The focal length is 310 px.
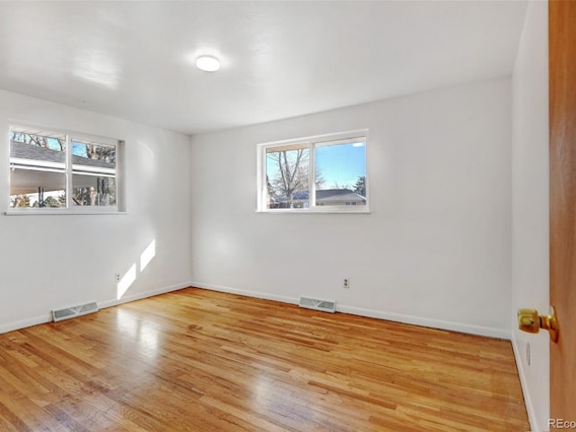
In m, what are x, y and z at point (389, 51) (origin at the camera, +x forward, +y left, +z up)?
(2.44, -0.80, 1.29)

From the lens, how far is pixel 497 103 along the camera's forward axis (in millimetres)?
2923

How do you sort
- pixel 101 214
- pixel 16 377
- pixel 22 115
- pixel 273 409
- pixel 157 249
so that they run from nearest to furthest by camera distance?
pixel 273 409 → pixel 16 377 → pixel 22 115 → pixel 101 214 → pixel 157 249

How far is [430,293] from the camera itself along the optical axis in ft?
10.7

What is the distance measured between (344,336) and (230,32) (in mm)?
2759

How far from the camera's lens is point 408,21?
2076mm

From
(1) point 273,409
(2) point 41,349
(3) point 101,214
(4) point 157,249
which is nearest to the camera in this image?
(1) point 273,409

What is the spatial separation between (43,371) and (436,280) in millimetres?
3538

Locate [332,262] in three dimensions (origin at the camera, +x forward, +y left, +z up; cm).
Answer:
(385, -54, -57)

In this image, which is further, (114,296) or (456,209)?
(114,296)

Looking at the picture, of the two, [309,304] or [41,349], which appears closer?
[41,349]

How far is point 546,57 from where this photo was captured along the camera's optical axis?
1.43 m

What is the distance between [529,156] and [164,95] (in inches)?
130

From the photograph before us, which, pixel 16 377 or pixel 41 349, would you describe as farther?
pixel 41 349

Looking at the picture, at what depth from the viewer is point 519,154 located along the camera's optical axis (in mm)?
2316

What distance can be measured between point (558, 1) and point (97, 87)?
3.60 m

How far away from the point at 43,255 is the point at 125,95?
1.97 m

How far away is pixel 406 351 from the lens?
8.83ft

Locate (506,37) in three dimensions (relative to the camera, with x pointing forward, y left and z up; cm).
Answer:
(226, -158, 130)

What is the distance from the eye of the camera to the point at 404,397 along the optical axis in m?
2.02

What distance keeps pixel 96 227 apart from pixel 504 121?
4.64 metres

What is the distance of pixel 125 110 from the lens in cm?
385

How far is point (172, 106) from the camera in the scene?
374 centimetres
